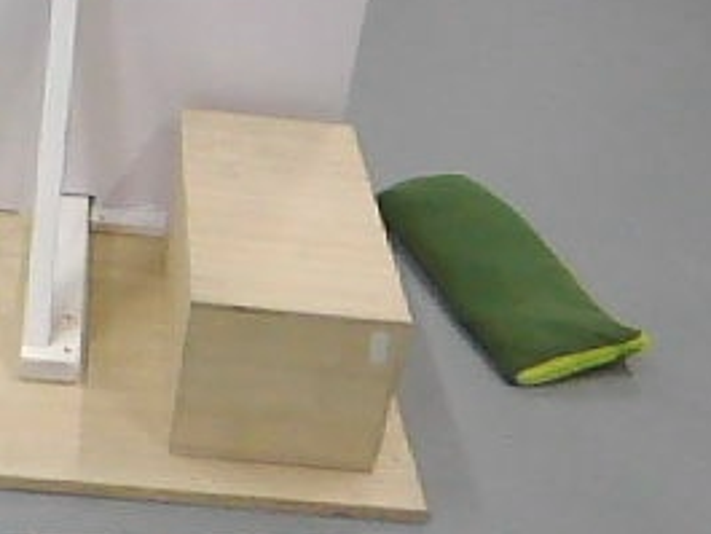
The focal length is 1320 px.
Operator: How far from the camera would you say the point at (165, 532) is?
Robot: 1.40 m.
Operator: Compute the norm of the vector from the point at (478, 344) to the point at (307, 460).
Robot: 0.42 m.
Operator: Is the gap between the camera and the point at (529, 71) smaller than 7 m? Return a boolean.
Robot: True
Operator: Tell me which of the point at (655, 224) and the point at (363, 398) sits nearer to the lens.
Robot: The point at (363, 398).
